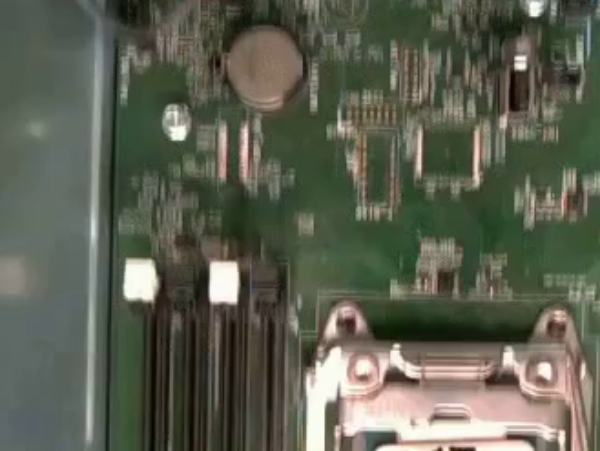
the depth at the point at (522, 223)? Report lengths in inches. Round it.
7 in
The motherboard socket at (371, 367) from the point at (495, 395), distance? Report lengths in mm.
33 mm
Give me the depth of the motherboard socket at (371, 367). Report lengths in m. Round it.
0.19 m
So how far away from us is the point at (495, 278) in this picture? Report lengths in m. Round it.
0.19 m
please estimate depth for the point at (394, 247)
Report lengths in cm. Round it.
19 cm
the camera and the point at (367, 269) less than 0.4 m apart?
yes
